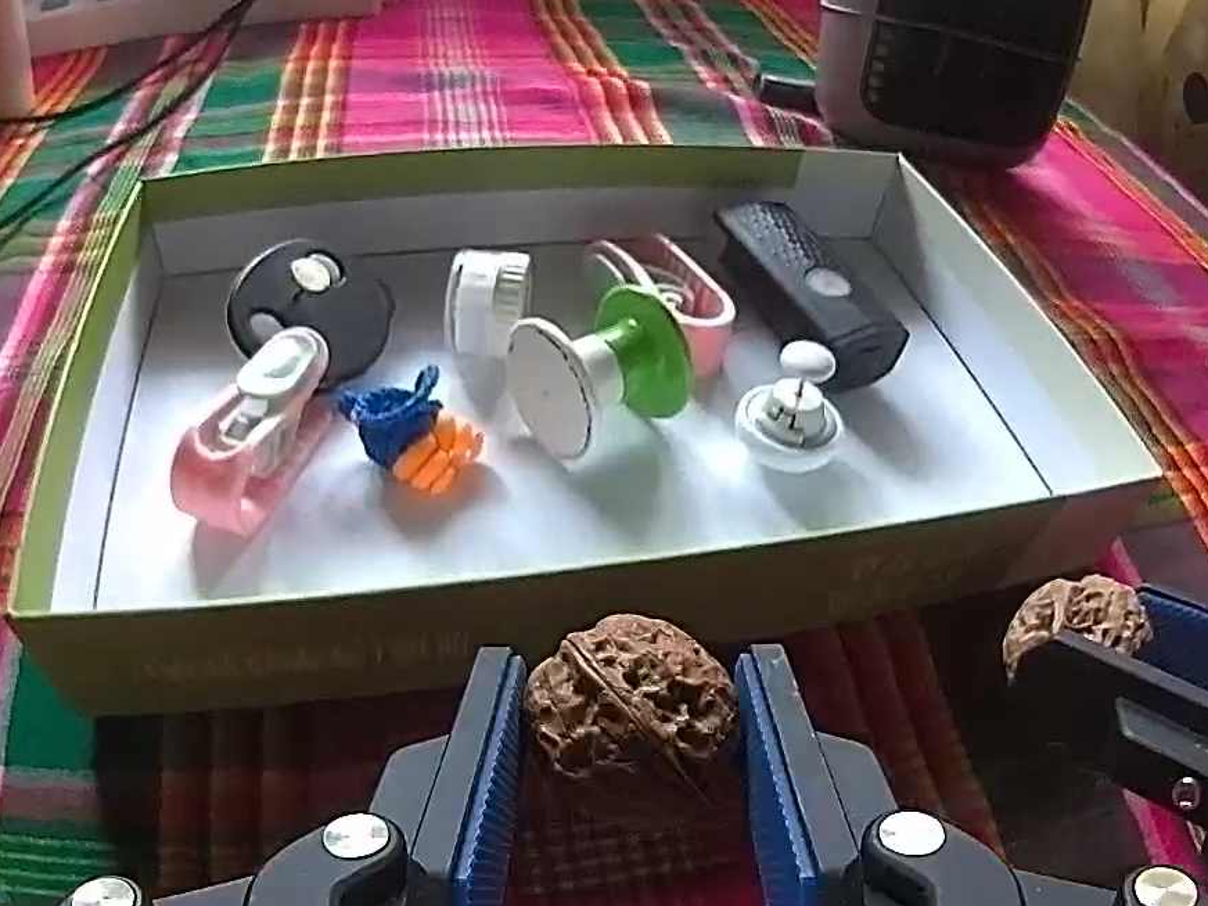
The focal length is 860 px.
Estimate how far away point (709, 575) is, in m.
0.145
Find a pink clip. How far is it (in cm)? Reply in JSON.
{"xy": [240, 459], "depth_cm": 15.9}
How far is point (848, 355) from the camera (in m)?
0.215
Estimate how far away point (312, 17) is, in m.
0.390
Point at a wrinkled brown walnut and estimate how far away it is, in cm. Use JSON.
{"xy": [632, 715], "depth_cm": 10.4}
